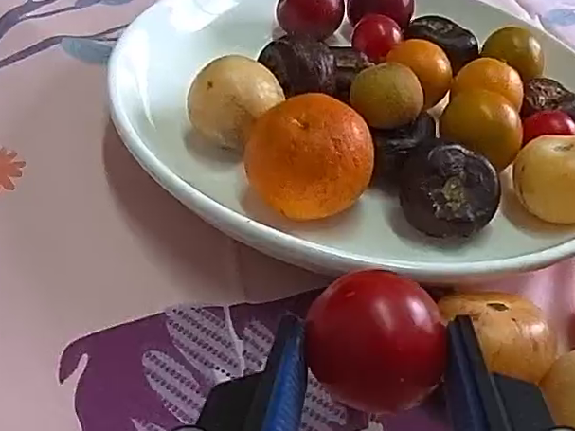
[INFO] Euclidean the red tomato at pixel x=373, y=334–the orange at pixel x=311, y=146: 10 centimeters
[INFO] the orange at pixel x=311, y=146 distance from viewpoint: 20 centimeters
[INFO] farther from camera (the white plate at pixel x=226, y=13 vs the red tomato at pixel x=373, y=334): The white plate
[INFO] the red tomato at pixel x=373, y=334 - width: 3 centimeters
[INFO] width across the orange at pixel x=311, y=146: 5 centimeters
